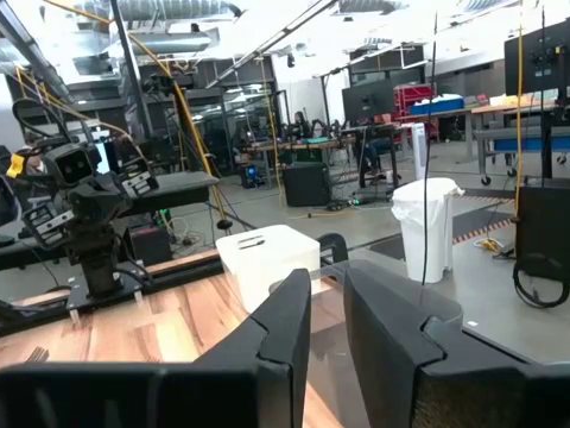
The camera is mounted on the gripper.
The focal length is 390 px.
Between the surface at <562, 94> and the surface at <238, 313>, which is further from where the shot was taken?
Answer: The surface at <562, 94> is more distant.
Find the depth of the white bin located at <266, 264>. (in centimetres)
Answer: I'd say 56.9 cm.
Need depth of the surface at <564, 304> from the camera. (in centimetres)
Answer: Approximately 191.8 cm.
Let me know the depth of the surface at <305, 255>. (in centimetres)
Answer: Depth: 58.9 cm.
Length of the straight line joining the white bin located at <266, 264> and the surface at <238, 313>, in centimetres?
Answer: roughly 9.5 cm
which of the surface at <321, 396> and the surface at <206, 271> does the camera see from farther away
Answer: Farther: the surface at <206, 271>
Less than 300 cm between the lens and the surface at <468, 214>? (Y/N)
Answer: N
